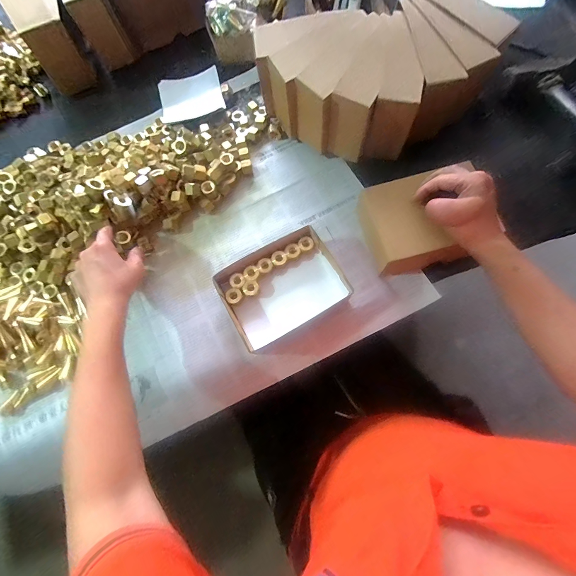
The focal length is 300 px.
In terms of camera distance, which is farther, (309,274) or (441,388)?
(441,388)

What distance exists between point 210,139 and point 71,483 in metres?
0.482

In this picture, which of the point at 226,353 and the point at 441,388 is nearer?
the point at 226,353

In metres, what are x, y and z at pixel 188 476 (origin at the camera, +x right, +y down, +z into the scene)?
(-0.279, 0.527, 0.852)

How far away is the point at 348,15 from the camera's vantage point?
1.404 feet

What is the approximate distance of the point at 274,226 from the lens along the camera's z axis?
48.9cm

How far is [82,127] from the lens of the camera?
61.2 cm

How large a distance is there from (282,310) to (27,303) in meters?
0.369

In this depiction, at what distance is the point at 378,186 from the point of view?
430 millimetres

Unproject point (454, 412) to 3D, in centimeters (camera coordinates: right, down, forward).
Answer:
(33.3, 25.0, 61.0)

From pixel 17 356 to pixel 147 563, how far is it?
371mm

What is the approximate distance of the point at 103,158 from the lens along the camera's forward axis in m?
0.517

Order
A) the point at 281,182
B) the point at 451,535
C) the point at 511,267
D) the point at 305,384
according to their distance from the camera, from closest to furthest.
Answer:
the point at 451,535 → the point at 511,267 → the point at 281,182 → the point at 305,384

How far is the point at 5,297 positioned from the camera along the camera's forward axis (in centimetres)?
44.3

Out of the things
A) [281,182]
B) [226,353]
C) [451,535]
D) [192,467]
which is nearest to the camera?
[451,535]

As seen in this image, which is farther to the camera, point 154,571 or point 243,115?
point 243,115

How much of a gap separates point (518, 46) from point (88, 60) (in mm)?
787

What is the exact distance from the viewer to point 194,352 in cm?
43.6

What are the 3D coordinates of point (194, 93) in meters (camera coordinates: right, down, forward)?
(-0.174, -0.362, 0.566)

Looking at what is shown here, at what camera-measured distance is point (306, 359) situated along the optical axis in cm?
44.3

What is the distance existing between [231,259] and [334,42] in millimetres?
335

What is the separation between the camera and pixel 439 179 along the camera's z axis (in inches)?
14.99

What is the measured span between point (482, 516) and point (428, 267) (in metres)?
0.334
